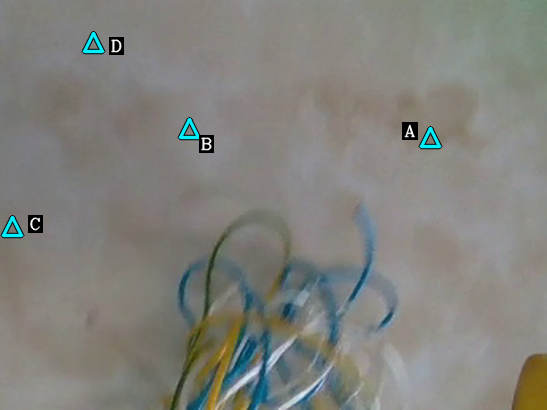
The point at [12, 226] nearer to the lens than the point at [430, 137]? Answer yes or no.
Yes.
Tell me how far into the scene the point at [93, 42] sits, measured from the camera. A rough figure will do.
About 0.19 m.
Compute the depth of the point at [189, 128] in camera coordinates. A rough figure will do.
About 0.20 m.
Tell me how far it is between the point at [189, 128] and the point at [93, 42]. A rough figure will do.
About 0.04 m.
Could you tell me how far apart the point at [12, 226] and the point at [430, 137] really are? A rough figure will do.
About 0.16 m.
